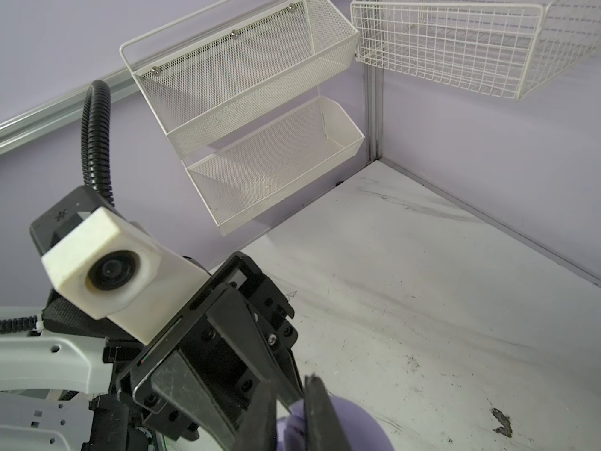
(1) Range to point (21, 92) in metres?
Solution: 0.390
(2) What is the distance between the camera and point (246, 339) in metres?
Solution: 0.141
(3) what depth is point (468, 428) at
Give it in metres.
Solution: 0.401
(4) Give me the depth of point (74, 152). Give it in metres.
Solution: 0.455
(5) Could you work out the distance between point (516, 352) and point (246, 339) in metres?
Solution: 0.484
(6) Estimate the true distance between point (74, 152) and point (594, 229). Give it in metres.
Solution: 0.845
